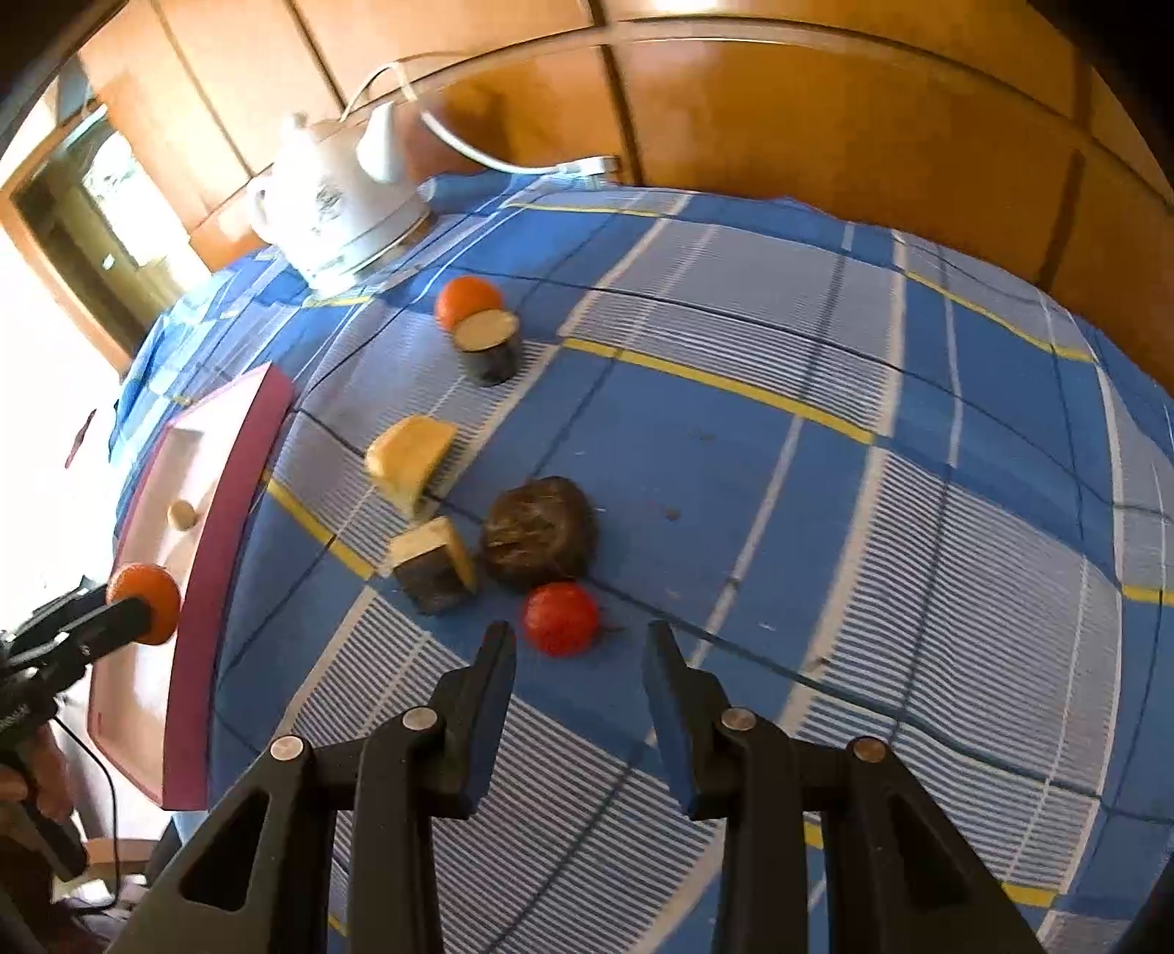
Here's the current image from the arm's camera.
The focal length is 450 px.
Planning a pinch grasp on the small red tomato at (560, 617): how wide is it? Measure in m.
0.025 m
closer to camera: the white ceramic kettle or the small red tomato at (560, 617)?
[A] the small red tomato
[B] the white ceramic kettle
A
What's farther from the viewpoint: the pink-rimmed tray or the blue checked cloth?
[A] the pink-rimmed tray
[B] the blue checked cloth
A
